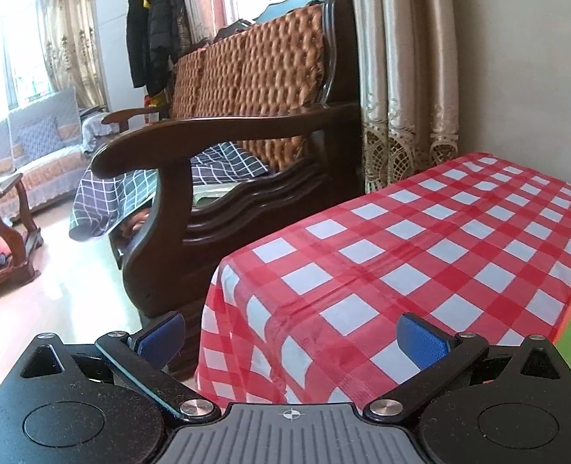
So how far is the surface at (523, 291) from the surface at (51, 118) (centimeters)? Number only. 331.5
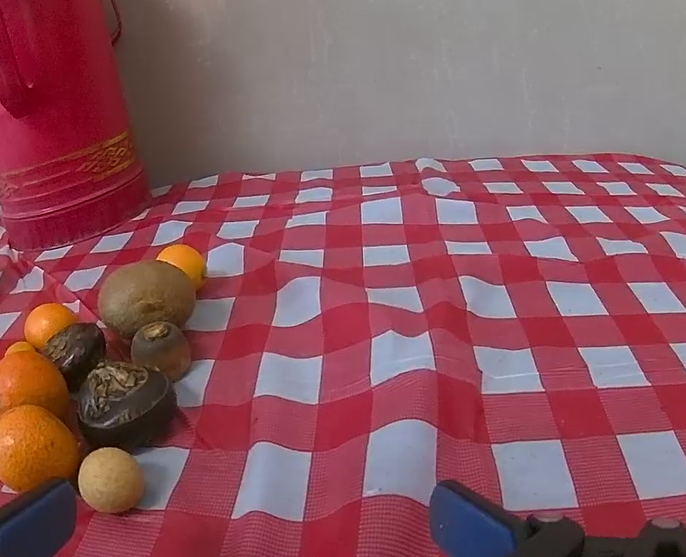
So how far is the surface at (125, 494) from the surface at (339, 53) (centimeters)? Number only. 47.5
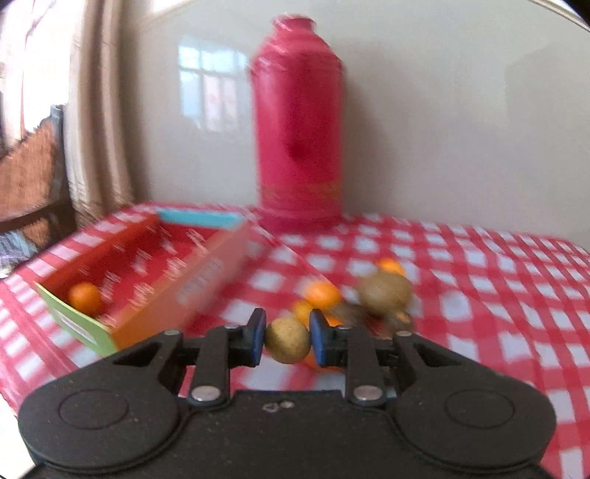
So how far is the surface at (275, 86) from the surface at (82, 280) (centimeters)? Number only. 37.9
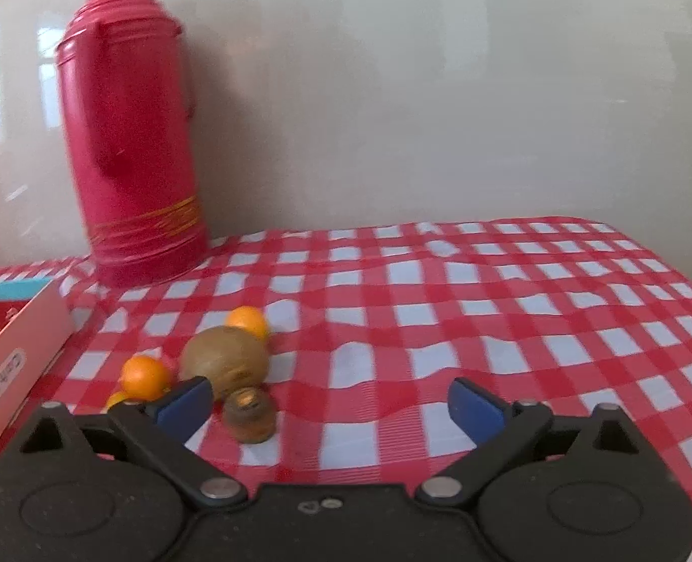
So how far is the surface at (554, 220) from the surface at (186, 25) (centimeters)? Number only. 59.6
